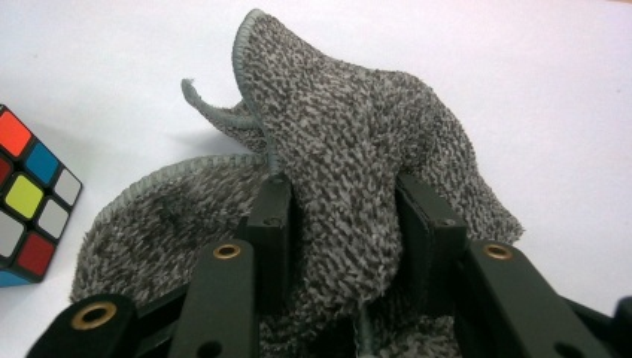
the crumpled grey cloth near (343,172) distance from viewpoint - 86 mm
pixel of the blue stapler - Can't see any blue stapler
distance from camera to pixel (433,78) - 217 mm
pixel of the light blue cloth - Not in the image
